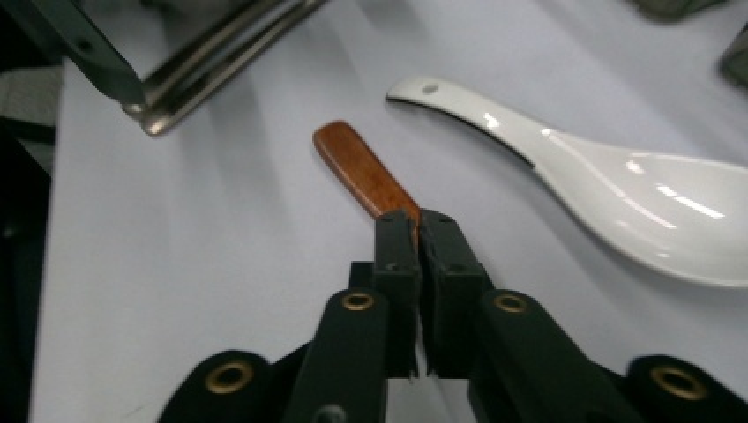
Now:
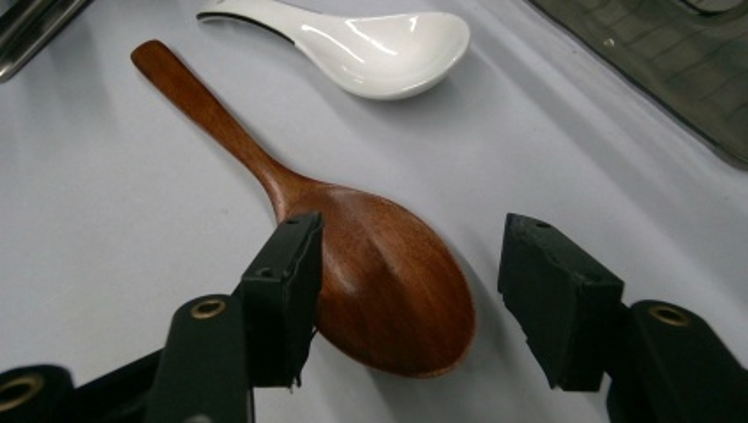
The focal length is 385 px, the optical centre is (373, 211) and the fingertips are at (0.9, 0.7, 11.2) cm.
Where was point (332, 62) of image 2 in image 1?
[598, 209]
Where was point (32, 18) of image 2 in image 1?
[196, 65]
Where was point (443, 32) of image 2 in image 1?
out of view
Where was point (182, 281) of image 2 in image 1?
out of view
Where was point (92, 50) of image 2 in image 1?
[257, 115]
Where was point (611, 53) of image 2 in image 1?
out of view
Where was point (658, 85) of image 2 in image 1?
out of view
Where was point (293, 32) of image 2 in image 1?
[534, 152]
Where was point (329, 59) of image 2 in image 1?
[592, 203]
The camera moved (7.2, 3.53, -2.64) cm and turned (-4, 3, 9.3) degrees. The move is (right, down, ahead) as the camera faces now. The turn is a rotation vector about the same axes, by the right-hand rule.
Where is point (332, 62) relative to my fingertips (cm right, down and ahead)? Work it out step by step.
In image 1: (598, 209)
Lens distortion: small
Without the rotation = (598, 209) rotated by (4, -3, -9.3) degrees = (568, 149)
Shift in x = 568 - 332 = 236 px
Pixels from centre = 568 - 373 = 195 px
Depth = (focal length * move right - pixels from centre * move ahead) / shift = (385 * 7.2 - 195 * (-2.64)) / 236 = (2772 - (-514.8)) / 236 = 3286.8 / 236 = 13.9 cm
Right of the camera = (x - centre x) * depth / focal length = (332 - 373) * 13.9 / 385 = -1.5 cm
Down from the camera = (y - centre y) * depth / focal length = (62 - 211) * 13.9 / 385 = -5.4 cm
Offset = (right, down, depth) - fingertips = (-1.5, -5.4, 13.9) - (0.9, 0.7, 11.2) = (-2.4, -6.1, 2.7) cm
Between the fingers? no
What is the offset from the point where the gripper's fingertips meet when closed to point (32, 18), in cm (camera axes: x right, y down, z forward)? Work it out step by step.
In image 1: (196, 65)
Lens distortion: small
Without the rotation = (196, 65) rotated by (4, -3, -9.3) degrees = (141, 63)
Shift in x = 141 - 32 = 109 px
Pixels from centre = 141 - 373 = -232 px
Depth = (focal length * move right - pixels from centre * move ahead) / shift = (385 * 7.2 - (-232) * (-2.64)) / 109 = (2772 - 612.48) / 109 = 2159.52 / 109 = 19.8 cm
Right of the camera ≈ -17.7 cm
Down from the camera ≈ -10.0 cm
Offset = (right, down, depth) - fingertips = (-17.7, -10.0, 19.8) - (0.9, 0.7, 11.2) = (-18.6, -10.7, 8.6) cm
Between the fingers? no
